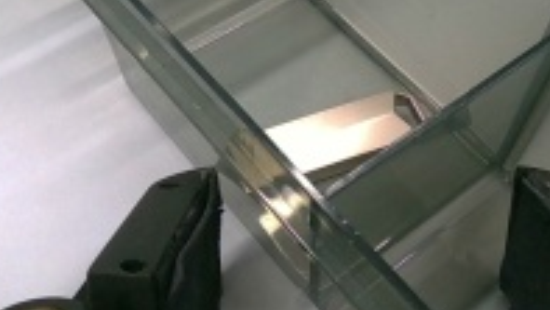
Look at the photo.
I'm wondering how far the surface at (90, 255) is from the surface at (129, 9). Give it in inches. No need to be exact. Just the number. 2
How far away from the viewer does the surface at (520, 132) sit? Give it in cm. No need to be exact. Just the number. 10
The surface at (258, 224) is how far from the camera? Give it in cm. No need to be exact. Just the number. 11
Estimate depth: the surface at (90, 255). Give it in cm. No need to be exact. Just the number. 11
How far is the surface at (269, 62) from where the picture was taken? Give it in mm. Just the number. 136
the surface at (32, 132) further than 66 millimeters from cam Yes
